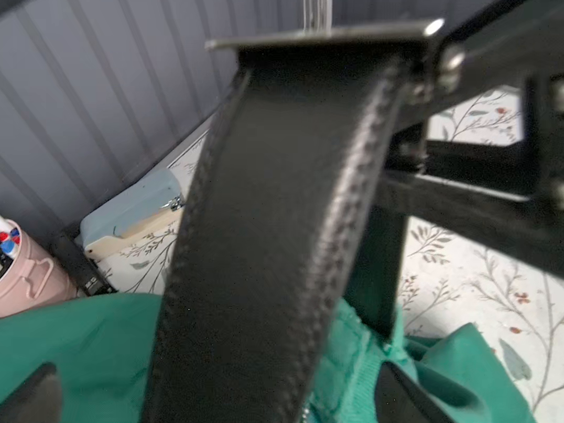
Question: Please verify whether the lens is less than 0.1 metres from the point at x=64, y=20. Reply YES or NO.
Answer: NO.

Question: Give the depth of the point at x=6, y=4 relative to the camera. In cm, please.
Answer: 29.6 centimetres.

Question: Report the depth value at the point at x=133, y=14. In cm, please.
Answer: 41.1 centimetres.

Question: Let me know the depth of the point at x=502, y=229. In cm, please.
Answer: 10.3 centimetres.

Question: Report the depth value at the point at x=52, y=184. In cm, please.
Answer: 42.5 centimetres.

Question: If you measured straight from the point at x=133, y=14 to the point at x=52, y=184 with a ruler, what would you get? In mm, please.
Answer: 237 millimetres.

